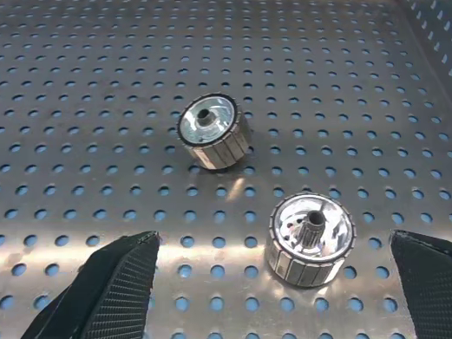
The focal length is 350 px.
Edge to edge, how wide is the metal roller at 214,131? I need it in millimeters. Tell me briefly.
Answer:
39 mm or so.
Checking: how far is the metal roller at 214,131 from my camera right now? I need it in millimeters. Answer in a sentence.
Answer:
It's 209 mm away.
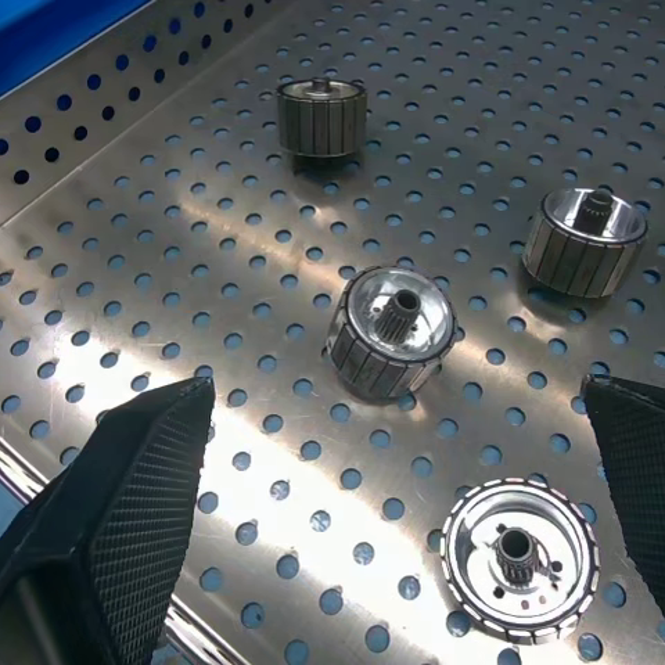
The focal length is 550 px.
Checking: how far is the metal roller at 588,234 from my camera right now? I need it in millimeters. Answer in a sentence.
Answer:
It's 189 mm away.
